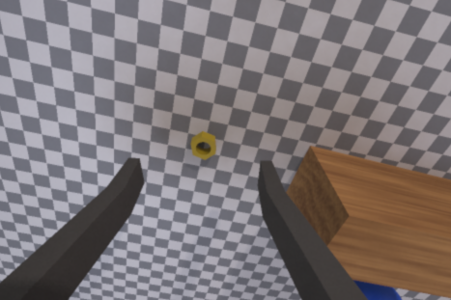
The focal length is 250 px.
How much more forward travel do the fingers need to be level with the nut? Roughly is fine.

Approx. 0.03 m

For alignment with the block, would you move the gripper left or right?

Right

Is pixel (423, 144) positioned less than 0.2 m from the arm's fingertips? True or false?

True

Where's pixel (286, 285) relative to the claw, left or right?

Right

